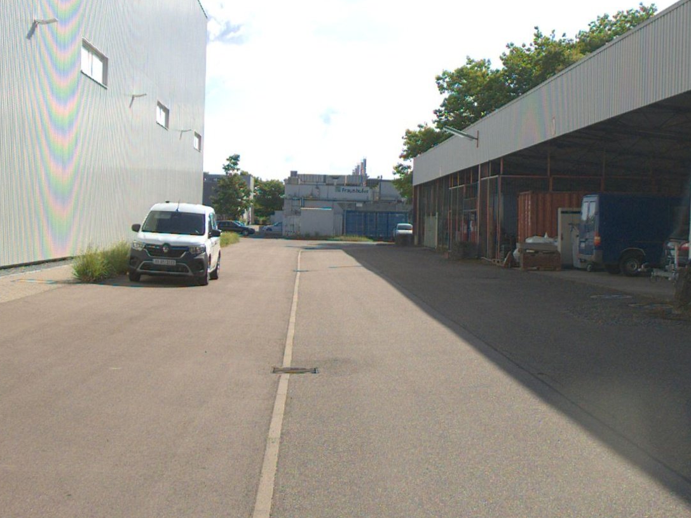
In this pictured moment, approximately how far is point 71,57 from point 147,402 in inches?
907

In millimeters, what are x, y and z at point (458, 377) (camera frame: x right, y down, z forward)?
(1158, 1153, 10564)

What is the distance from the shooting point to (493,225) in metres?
40.7

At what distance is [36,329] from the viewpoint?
13.5m

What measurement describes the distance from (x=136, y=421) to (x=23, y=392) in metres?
1.51

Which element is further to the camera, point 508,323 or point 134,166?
point 134,166

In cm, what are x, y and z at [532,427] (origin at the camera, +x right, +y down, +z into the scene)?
(141, 121, 782)

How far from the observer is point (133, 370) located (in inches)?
414

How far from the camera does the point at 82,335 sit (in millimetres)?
13216

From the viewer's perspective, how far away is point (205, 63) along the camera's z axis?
6845 cm

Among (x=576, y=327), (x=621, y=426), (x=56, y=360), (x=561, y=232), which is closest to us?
(x=621, y=426)

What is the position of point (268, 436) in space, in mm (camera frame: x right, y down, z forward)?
(-580, 1272, 7778)

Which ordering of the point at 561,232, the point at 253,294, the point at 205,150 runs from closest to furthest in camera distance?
the point at 253,294 < the point at 561,232 < the point at 205,150

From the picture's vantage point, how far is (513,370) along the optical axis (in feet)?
35.3

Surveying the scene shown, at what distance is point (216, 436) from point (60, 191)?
22848 mm

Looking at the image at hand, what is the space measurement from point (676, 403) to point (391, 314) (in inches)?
353

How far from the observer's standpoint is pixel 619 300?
20483 mm

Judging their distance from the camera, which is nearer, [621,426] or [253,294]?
[621,426]

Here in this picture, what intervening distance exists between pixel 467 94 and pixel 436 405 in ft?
223

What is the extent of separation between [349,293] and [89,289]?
5.65 m

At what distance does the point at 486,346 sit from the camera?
1287 centimetres

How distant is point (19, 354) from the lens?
11308 mm

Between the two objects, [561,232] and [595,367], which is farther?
[561,232]
